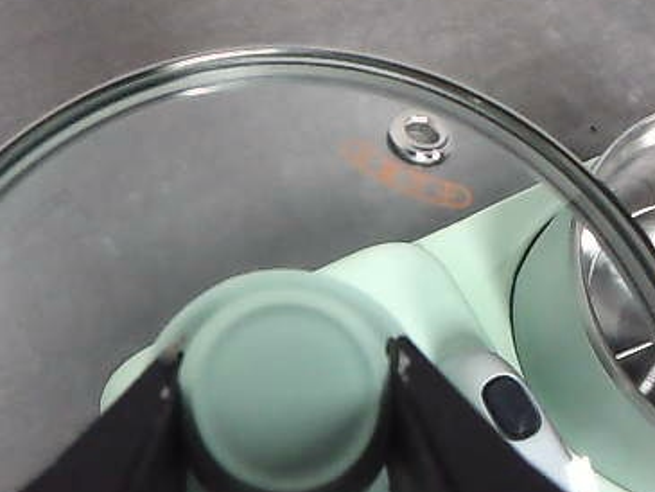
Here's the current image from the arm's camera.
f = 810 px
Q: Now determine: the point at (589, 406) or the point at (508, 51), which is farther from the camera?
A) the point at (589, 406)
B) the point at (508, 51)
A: B) the point at (508, 51)
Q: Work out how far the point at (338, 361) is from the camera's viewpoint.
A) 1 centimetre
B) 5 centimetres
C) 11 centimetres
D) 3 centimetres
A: C) 11 centimetres
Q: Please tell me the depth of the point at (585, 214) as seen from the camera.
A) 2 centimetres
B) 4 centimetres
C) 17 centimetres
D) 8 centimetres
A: C) 17 centimetres
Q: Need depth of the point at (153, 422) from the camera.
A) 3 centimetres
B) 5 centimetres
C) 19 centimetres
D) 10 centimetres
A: D) 10 centimetres
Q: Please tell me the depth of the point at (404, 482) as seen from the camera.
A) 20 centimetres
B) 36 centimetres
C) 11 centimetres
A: C) 11 centimetres
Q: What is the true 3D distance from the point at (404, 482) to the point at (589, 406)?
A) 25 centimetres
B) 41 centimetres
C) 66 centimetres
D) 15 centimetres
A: A) 25 centimetres
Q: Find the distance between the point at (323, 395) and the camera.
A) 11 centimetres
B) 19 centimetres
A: A) 11 centimetres
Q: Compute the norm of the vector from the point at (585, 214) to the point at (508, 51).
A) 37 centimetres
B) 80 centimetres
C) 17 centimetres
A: A) 37 centimetres
